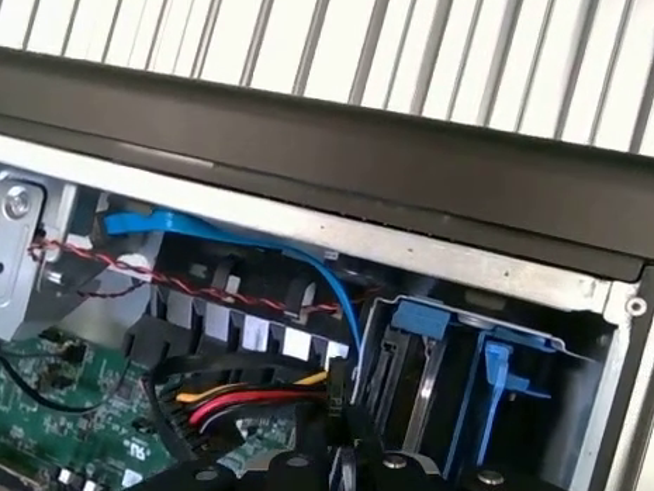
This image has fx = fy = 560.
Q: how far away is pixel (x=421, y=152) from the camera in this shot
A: approximately 17.0 centimeters
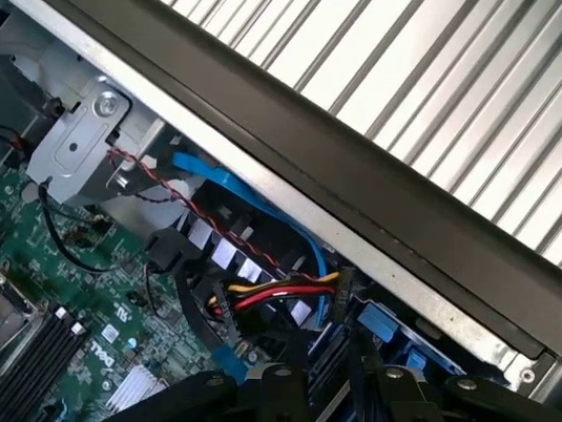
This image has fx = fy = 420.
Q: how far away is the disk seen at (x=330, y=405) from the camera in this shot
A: approximately 18.1 centimeters
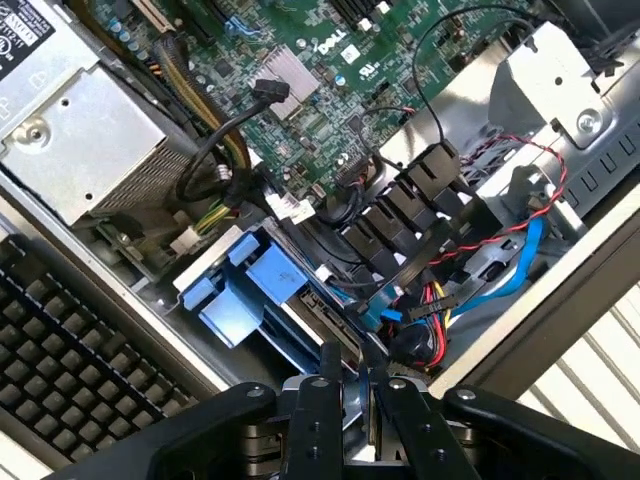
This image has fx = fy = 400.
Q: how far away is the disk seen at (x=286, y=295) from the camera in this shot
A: approximately 20.7 centimeters
